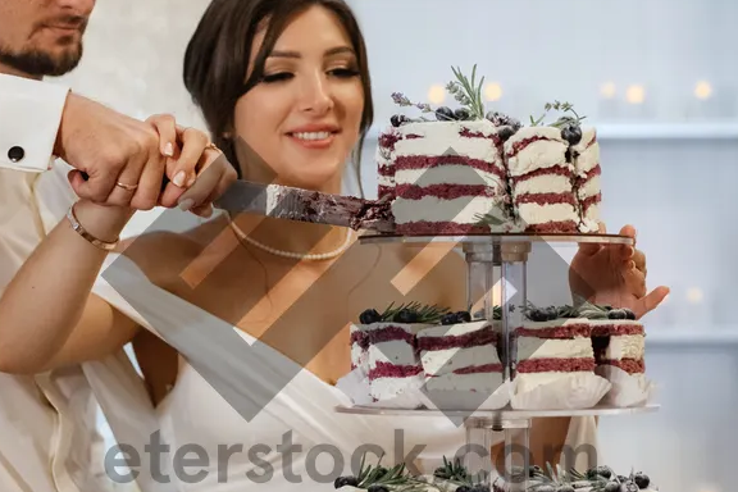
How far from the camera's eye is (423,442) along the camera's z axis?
224cm

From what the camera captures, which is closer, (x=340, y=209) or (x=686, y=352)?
(x=340, y=209)

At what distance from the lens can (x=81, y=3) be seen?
2172 millimetres

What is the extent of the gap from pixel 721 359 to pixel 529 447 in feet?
6.06

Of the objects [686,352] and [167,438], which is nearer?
[167,438]

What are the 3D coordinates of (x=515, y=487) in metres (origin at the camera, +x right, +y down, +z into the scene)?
(0.16, 0.26, 1.76)

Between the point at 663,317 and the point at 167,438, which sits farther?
the point at 663,317

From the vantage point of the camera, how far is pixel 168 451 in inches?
92.9

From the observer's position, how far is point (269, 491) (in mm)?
2239

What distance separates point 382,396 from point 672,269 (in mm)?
2040

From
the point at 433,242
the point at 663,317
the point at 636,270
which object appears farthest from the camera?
the point at 663,317

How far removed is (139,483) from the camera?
105 inches

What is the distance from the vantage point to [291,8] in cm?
240

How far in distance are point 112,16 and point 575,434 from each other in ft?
6.76

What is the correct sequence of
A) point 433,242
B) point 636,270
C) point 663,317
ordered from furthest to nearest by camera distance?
point 663,317, point 636,270, point 433,242

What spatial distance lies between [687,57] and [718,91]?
0.35 ft

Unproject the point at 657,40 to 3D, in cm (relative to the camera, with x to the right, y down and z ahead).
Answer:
(66, -47, 375)

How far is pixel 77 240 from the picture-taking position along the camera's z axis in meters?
1.94

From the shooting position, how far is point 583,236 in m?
1.70

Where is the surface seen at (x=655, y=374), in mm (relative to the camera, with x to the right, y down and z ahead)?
(663, 299, 3757)

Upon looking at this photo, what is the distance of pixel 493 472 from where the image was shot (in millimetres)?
1775

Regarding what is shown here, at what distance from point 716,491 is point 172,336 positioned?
1.81 m

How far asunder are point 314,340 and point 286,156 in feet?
0.88
